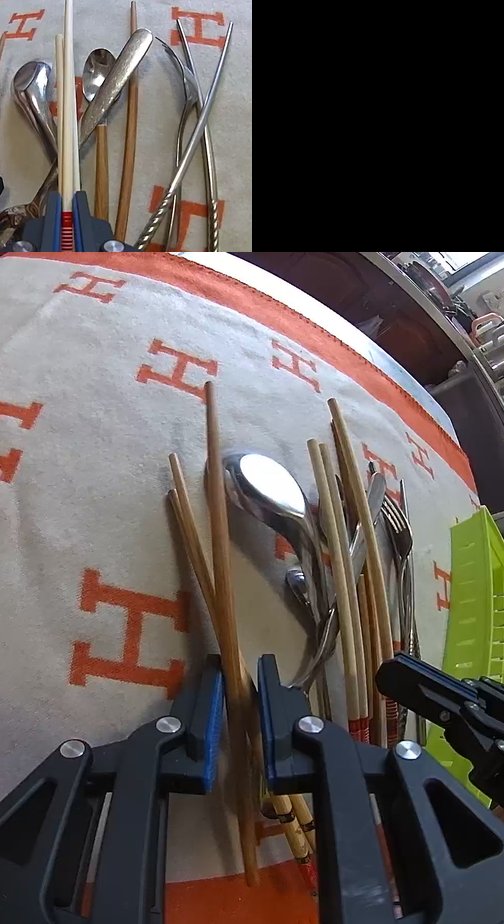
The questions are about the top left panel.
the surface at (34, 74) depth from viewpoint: 6.8 inches
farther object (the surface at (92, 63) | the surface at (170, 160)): the surface at (92, 63)
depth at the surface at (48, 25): 8.7 inches
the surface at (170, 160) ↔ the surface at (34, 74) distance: 4.4 inches
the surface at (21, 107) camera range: 6.7 inches
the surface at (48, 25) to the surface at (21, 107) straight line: 3.9 inches
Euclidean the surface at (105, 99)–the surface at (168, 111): 1.7 inches
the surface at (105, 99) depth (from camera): 6.4 inches
